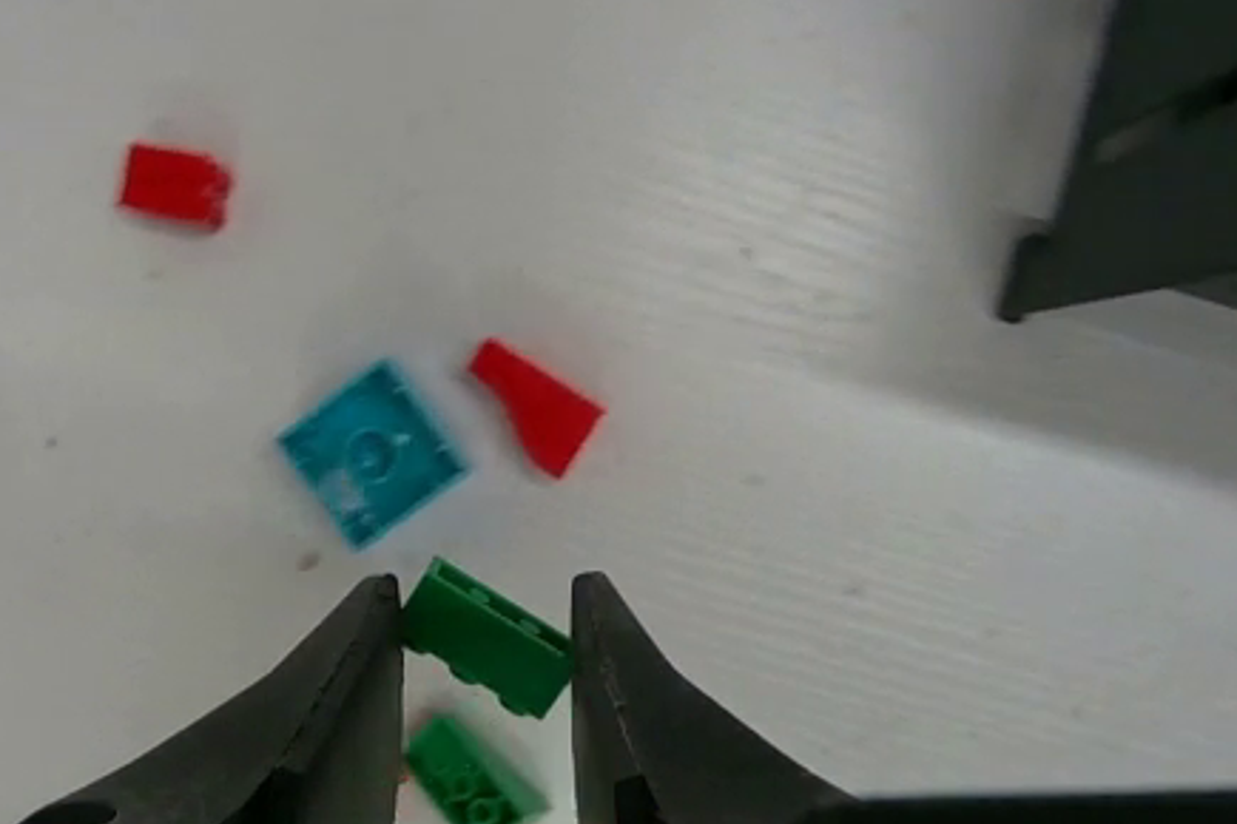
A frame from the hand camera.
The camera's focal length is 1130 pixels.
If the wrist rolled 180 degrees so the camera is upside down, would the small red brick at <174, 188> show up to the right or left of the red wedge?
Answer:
right
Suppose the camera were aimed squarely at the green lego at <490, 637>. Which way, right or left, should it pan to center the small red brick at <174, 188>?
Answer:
left
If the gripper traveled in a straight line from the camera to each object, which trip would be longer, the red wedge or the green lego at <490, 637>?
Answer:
the red wedge
